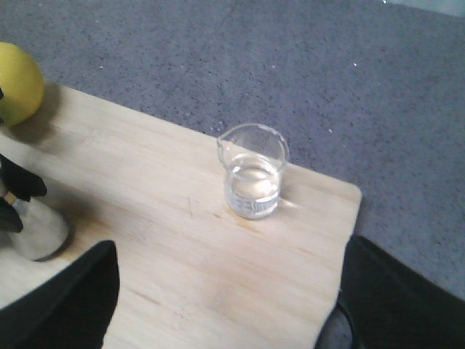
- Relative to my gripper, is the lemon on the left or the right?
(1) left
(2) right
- 1
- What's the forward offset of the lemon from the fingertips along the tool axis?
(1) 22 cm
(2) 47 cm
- 1
